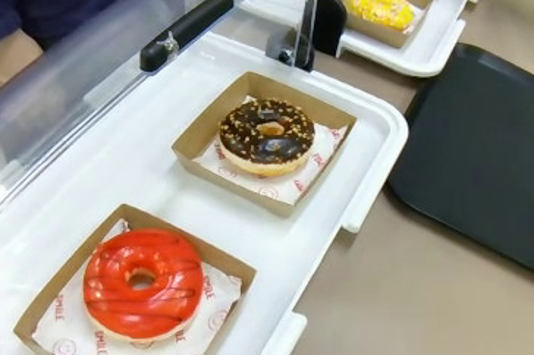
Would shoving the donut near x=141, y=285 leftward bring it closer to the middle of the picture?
no

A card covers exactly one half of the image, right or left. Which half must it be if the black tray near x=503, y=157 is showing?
left

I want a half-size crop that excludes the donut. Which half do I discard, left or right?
left

